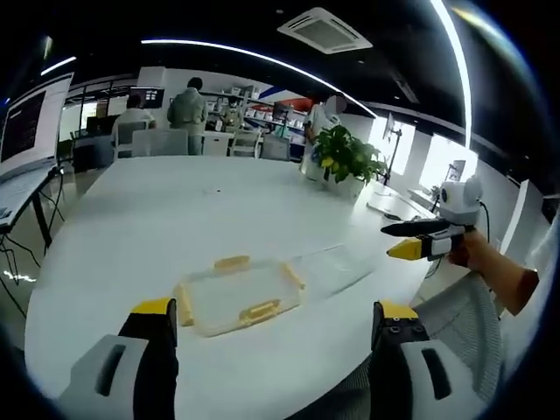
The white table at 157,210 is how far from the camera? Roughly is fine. 0.41 meters
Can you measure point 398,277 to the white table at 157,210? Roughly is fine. 0.63 meters
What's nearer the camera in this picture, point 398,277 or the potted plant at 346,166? point 398,277
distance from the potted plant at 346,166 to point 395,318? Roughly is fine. 0.81 meters
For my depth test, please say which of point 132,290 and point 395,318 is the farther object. point 132,290
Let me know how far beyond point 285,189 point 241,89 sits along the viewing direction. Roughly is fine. 3.82 meters
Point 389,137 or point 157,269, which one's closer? point 157,269
